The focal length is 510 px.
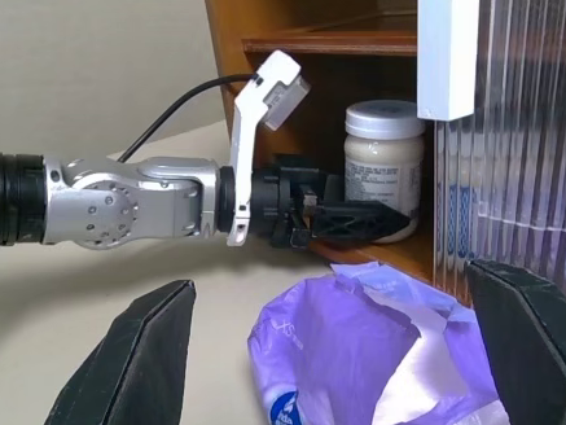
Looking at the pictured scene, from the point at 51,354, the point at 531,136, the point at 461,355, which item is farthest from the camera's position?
the point at 51,354

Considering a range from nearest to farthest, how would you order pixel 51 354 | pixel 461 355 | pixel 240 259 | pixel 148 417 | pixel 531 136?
1. pixel 148 417
2. pixel 461 355
3. pixel 531 136
4. pixel 51 354
5. pixel 240 259

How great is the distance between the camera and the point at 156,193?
1.007 feet

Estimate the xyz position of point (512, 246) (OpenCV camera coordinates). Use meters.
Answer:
(0.111, 0.017, 0.249)

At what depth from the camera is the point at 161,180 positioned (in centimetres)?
31.1

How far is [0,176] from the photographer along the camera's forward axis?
0.272 m

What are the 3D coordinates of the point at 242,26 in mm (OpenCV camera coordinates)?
(-30, -140, 394)

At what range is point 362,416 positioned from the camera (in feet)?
0.524

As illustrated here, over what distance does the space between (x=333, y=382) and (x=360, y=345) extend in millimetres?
16

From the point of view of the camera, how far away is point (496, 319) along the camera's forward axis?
94 mm

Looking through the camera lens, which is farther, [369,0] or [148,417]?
[369,0]

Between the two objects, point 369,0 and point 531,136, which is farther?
point 369,0

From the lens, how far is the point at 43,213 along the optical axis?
0.283 metres

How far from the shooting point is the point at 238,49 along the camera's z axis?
15.65 inches

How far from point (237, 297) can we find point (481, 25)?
0.221 metres

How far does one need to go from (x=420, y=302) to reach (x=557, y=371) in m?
0.140

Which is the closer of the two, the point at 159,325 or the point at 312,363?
the point at 159,325

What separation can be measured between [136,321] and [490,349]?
2.64 inches

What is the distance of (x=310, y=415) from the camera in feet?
0.591

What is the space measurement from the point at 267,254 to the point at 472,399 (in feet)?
0.848

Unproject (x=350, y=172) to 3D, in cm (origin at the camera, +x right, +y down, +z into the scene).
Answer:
(4.5, -2.6, 34.8)

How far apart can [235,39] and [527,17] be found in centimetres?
22.9

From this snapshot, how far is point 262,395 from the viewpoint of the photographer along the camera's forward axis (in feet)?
0.692
